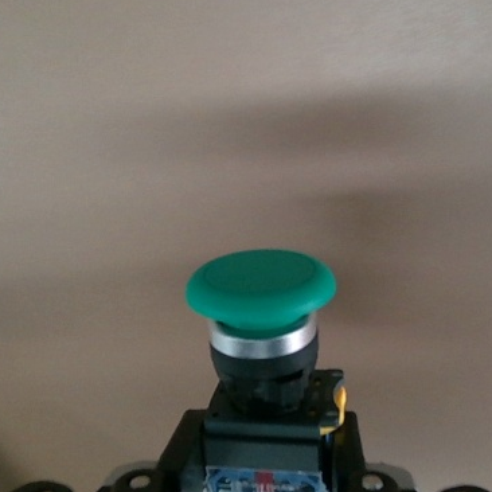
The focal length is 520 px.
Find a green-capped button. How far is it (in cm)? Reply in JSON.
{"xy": [257, 291], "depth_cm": 13.2}
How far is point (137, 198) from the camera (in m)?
0.321
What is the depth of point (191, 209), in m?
0.319
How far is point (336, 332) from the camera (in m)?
0.334
